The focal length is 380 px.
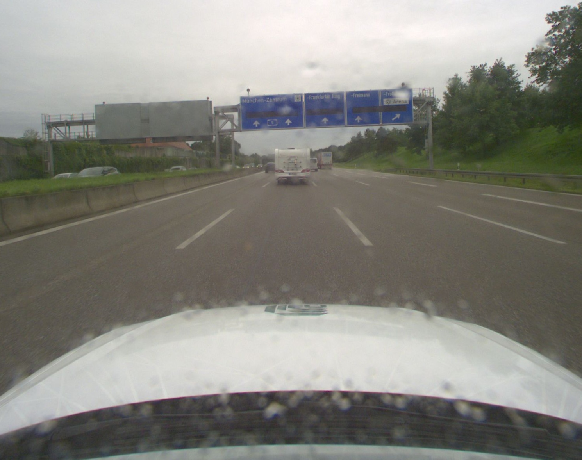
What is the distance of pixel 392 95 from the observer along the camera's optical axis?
3861 centimetres

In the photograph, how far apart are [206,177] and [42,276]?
896 inches

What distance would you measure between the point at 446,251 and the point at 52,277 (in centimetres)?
596

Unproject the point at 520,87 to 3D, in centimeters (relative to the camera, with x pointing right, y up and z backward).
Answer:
(3308, 2015, -5194)

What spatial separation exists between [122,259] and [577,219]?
10242mm

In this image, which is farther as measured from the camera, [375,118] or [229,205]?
[375,118]

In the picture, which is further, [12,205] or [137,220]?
[137,220]

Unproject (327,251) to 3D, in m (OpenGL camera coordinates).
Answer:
(0.61, -0.34, -6.60)

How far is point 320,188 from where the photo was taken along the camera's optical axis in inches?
868

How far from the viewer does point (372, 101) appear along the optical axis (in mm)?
38869

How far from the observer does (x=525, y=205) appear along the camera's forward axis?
1260 centimetres

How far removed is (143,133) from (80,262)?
51.2 metres

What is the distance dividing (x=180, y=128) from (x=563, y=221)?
1972 inches

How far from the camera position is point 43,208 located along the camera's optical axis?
32.9 feet

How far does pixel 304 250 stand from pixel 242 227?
2.85m

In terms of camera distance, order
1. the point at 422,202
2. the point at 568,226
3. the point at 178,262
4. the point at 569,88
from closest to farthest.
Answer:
the point at 178,262 < the point at 568,226 < the point at 422,202 < the point at 569,88

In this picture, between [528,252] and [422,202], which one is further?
[422,202]

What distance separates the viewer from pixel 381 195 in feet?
55.7

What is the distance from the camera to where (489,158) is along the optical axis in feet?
152

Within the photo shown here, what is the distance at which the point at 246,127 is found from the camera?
4015 cm

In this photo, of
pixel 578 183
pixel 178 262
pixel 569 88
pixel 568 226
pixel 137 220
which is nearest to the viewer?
pixel 178 262

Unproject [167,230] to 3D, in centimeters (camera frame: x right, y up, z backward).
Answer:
(-288, 2, -894)

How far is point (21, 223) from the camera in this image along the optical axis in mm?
9113
